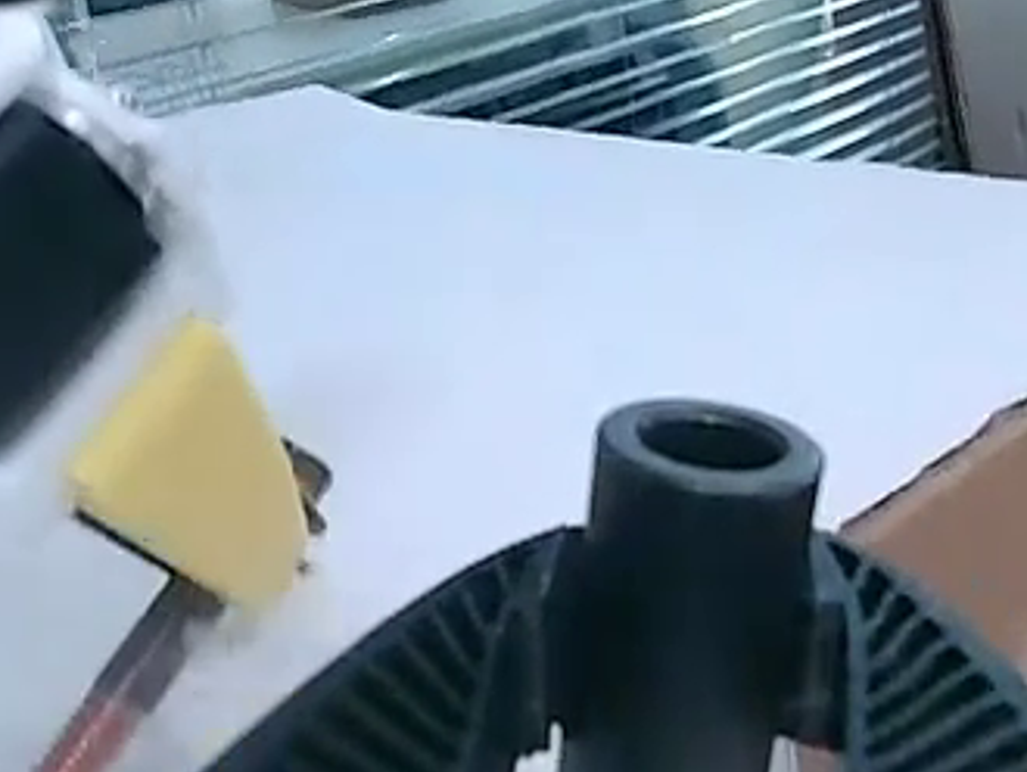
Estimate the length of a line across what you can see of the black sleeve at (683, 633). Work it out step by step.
True size ~ 2.4 cm
Endpoints: (549, 633), (841, 633)
Size in pixels = 841 - 549 = 292 px
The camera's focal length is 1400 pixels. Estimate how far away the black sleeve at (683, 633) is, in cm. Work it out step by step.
Distance = focal length * true size / size in pixels = 1400 * 2.4 / 292 = 11.5 cm
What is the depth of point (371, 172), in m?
0.568
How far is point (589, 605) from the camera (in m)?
0.115
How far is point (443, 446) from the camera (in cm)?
33.5
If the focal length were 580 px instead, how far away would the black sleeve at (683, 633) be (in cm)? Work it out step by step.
Distance = focal length * true size / size in pixels = 580 * 2.4 / 292 = 4.8 cm
